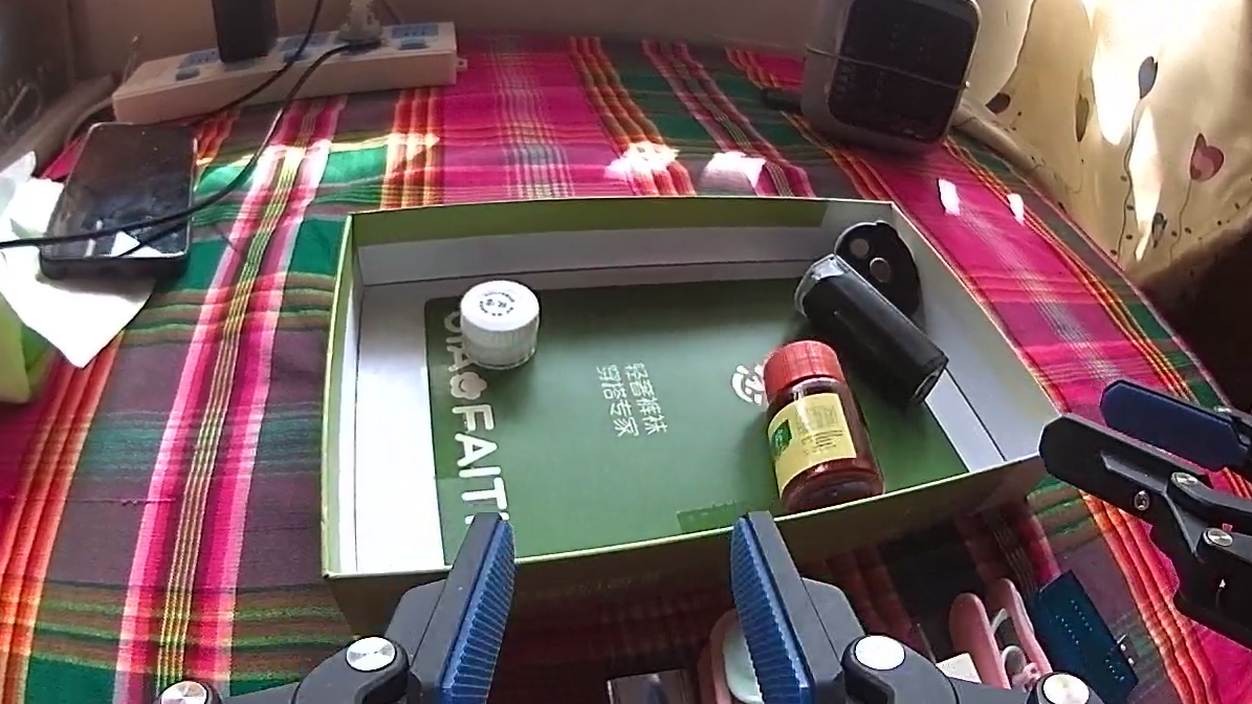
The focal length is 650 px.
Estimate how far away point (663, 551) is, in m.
0.148
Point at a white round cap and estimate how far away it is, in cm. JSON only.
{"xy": [500, 310], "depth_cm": 21.7}
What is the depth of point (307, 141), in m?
0.329
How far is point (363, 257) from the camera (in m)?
0.235
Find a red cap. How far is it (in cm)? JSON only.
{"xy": [796, 363], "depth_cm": 20.6}
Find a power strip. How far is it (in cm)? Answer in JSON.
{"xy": [418, 55], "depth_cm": 37.9}
